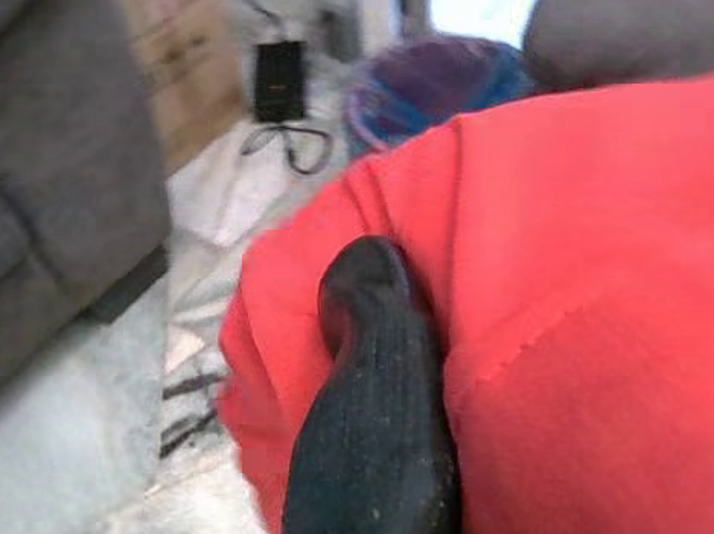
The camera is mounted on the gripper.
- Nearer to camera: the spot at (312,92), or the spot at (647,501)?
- the spot at (647,501)
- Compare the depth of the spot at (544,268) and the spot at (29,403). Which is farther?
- the spot at (29,403)
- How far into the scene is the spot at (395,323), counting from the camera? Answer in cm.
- 7 cm
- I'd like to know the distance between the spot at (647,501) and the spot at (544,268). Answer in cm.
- 3 cm
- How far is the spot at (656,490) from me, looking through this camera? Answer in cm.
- 6 cm
